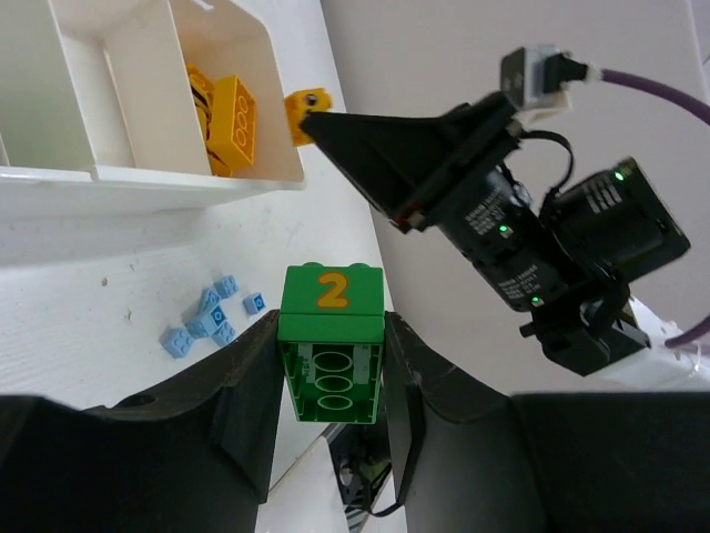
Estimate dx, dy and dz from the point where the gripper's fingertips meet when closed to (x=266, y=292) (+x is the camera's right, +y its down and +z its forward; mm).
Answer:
(-85, 4, 289)

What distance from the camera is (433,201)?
268 millimetres

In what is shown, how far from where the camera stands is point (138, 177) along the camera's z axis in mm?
197

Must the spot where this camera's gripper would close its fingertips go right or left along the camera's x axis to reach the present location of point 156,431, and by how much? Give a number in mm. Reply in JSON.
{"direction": "left", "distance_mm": 17}

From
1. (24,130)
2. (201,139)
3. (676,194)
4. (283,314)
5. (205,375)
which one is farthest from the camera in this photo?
(676,194)

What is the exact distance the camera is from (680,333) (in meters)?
0.37

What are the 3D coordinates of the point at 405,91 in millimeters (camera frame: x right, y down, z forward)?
(89, -332, 793)

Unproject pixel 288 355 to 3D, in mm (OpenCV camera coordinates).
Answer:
(-21, 26, 137)

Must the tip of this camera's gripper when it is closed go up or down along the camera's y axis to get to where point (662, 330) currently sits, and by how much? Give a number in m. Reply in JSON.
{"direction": "down", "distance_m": 0.032}

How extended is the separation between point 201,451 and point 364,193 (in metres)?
0.22

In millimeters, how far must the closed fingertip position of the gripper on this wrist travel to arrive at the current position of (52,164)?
178

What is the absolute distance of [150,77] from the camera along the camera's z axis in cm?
29.1

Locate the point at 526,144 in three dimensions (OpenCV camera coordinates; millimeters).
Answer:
(287, -216, 731)

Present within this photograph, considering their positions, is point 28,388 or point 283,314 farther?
point 28,388

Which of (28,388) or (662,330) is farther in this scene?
(662,330)

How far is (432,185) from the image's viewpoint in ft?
0.86

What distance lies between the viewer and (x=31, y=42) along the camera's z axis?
0.21m

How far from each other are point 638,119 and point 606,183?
552 millimetres

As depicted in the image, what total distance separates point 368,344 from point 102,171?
137 mm

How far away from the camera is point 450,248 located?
799 mm

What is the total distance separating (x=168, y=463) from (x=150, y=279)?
0.933ft

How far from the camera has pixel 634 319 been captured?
0.34 m

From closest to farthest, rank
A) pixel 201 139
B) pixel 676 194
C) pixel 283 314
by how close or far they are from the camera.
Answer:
pixel 283 314, pixel 201 139, pixel 676 194

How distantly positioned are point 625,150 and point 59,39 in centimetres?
75.9

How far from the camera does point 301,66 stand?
2.091ft

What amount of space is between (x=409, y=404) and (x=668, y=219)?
246 mm

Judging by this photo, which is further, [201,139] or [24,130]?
[201,139]
